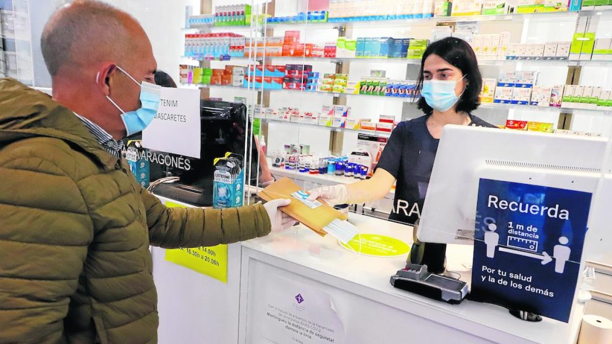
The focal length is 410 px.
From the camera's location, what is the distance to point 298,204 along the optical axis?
1.57m

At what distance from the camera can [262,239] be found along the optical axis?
161cm

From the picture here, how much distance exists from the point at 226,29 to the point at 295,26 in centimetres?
103

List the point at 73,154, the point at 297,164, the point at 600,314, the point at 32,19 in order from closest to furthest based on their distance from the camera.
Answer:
the point at 73,154 → the point at 600,314 → the point at 32,19 → the point at 297,164

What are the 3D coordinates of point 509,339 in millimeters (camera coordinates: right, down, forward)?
(519, 428, 1040)

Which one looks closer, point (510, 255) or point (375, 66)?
point (510, 255)

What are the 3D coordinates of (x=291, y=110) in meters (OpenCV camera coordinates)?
(-0.16, -0.71, 4.75)

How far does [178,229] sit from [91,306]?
460 mm

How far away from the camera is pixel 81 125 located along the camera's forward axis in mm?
960

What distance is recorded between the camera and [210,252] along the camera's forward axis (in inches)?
64.0

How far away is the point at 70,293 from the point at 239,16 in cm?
471

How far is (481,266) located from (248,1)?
4.23 m

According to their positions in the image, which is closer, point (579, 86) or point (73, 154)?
point (73, 154)

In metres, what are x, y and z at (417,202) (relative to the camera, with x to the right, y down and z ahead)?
(0.64, 0.17, 2.34)

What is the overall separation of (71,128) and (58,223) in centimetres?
22

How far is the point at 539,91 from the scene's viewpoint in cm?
340

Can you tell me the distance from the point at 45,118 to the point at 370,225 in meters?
1.34

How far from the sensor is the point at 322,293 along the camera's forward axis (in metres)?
1.35

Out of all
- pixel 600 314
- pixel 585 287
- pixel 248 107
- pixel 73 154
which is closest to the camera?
pixel 73 154

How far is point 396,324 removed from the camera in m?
1.21

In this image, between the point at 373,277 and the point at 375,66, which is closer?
the point at 373,277

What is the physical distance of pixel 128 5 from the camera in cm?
215

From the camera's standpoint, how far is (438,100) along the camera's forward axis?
2.25 m
